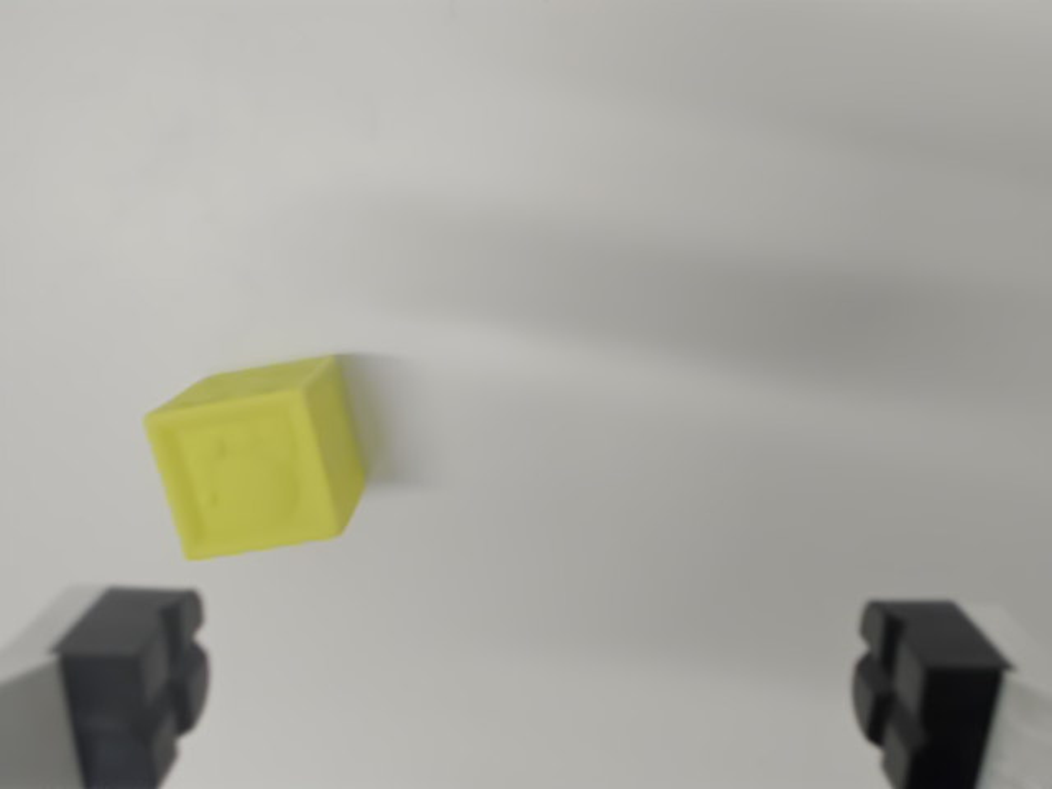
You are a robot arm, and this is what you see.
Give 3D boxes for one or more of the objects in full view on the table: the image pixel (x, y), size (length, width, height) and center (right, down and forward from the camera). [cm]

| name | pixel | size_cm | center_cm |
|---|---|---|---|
| yellow cube | [268, 456] | [5.8, 5.6, 5.1] | [-9.4, 1.9, 30.8] |

